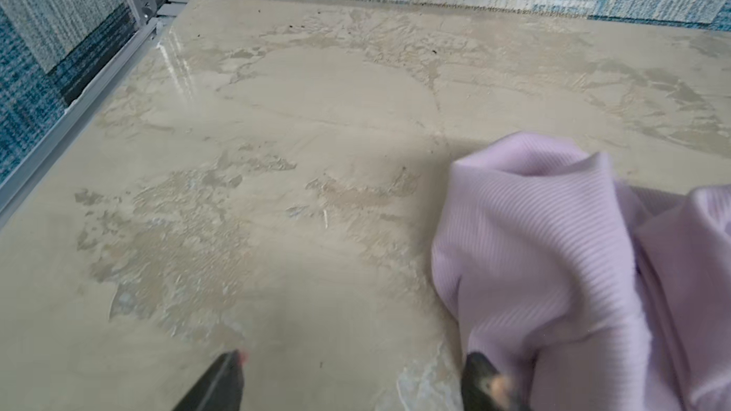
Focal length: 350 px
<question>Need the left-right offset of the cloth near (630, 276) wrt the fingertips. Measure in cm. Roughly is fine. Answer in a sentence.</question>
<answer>With respect to the gripper tips, the lateral displacement of the cloth near (630, 276) is 9 cm to the right.</answer>
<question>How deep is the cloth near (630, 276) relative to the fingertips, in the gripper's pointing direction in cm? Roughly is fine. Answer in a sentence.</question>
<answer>Along the gripper's pointing direction, the cloth near (630, 276) lies ahead of the fingertips by 2 cm.</answer>
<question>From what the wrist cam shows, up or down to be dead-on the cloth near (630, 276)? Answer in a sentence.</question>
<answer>In this camera frame, the fingers aim at the cloth near (630, 276) once they move up.</answer>
